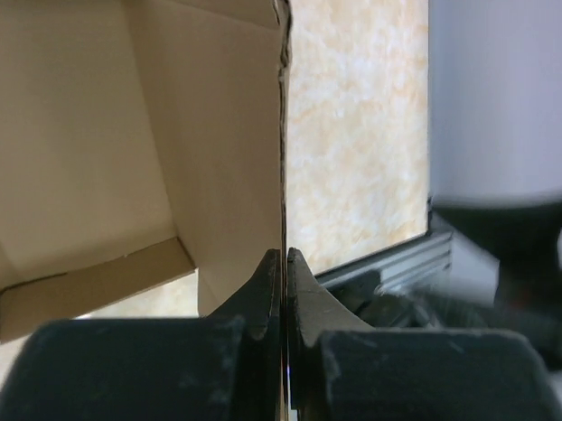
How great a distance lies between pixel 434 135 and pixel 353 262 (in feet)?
0.943

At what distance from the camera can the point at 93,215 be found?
0.361 metres

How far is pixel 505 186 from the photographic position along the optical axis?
0.617 m

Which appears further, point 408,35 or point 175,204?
point 408,35

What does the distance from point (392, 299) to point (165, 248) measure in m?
0.309

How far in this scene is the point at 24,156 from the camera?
31.7 cm

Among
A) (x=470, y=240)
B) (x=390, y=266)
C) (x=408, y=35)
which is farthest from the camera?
(x=390, y=266)

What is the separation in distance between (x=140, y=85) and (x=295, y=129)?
221 mm

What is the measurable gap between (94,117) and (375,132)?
0.414 m

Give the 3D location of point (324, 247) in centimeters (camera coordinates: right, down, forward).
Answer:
(7.0, 5.9, 56.1)

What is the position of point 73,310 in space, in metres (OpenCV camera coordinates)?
(-0.196, 0.095, 0.332)

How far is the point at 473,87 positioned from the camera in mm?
622

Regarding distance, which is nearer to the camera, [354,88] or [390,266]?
[354,88]

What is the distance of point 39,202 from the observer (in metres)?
0.334

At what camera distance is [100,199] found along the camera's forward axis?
1.178 ft

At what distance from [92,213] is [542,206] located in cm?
39.8

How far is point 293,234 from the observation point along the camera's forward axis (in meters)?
0.524

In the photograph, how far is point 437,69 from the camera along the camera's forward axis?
0.635m

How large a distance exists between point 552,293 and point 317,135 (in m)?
0.351

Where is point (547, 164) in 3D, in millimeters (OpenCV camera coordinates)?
(426, -73, 555)

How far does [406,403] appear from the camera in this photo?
0.029 meters

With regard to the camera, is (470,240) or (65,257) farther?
(65,257)

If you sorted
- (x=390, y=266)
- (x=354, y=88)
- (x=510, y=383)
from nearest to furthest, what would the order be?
(x=510, y=383) < (x=354, y=88) < (x=390, y=266)
